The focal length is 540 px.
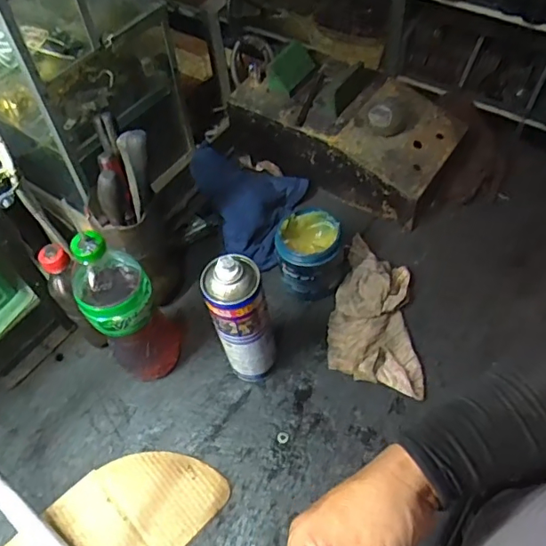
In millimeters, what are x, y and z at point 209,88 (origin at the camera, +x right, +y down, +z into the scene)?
(-112, -324, 946)

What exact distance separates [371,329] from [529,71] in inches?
48.54

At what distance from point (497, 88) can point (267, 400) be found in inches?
53.08

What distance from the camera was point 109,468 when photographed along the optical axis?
2.158 feet

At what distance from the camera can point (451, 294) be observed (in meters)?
0.765

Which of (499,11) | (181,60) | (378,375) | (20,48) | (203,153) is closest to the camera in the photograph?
(20,48)

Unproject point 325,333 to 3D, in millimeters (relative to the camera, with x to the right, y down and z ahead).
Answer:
(72, 85, 749)

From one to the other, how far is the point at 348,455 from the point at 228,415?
15.7 cm

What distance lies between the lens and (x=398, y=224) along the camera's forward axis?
835 mm

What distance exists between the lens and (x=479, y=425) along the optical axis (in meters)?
0.417

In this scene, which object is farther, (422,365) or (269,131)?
(269,131)

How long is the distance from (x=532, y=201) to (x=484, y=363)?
0.298m

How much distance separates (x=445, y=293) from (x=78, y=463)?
538 millimetres

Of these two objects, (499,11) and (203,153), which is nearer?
(203,153)

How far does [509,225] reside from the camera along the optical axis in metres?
0.826

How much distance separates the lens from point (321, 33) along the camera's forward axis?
1.711 meters

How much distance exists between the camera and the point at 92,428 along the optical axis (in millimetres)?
694

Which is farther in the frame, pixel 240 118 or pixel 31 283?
pixel 240 118

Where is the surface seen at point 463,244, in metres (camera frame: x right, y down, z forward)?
(0.285, -0.043, 0.807)

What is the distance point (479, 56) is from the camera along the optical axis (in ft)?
5.284

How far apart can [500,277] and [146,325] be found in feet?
1.643

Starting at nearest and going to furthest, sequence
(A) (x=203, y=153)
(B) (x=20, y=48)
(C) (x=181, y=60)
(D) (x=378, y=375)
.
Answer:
1. (B) (x=20, y=48)
2. (D) (x=378, y=375)
3. (A) (x=203, y=153)
4. (C) (x=181, y=60)

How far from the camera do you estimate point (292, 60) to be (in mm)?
849
